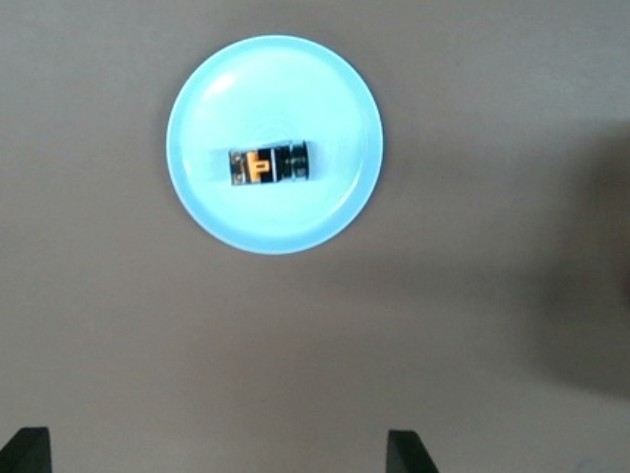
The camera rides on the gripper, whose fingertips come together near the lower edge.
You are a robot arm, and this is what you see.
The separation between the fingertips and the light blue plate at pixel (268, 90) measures 38.4 cm.
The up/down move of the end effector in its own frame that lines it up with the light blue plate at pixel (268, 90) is 16.6 cm up.
